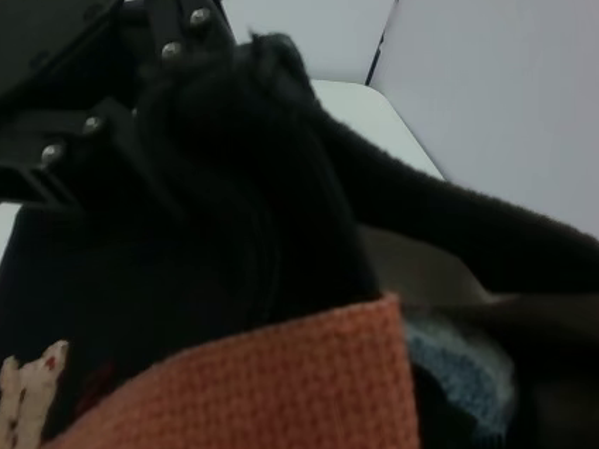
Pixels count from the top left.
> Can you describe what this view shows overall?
Dark gripper parts with metal screws fill the upper left, close to a dark fabric-like item. A coarse woven piece and a fuzzy patch sit lower down, and plain pale surfaces are visible behind. Much of the view is dim and blurry.
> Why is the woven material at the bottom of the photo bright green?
It isn't green; the woven material at the bottom is orange.
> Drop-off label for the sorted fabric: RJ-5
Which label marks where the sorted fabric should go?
The sorted fabric should go to RJ-5.
> How far from the camera would you say point 502,109 is (cm)? Roughly is fine.
about 67 cm
> How far does the camera sit from the point at 582,34 (cm)? Roughly is fine.
about 59 cm
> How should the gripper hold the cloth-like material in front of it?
Pinch a fold of it firmly and lift slowly so it doesn't slip or snag.
